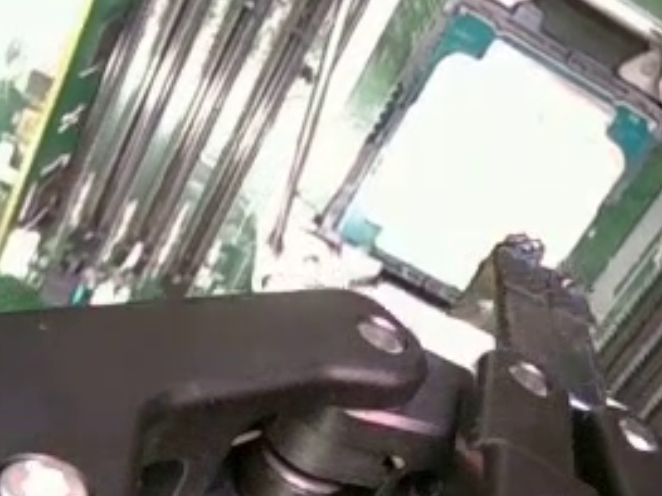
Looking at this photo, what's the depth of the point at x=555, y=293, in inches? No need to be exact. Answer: The depth is 6 in.
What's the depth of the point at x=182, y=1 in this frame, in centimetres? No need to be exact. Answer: About 20 cm from the camera.
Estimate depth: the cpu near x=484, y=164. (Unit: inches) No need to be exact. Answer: The cpu near x=484, y=164 sits about 8 in away.
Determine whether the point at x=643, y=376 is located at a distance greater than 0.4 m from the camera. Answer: no
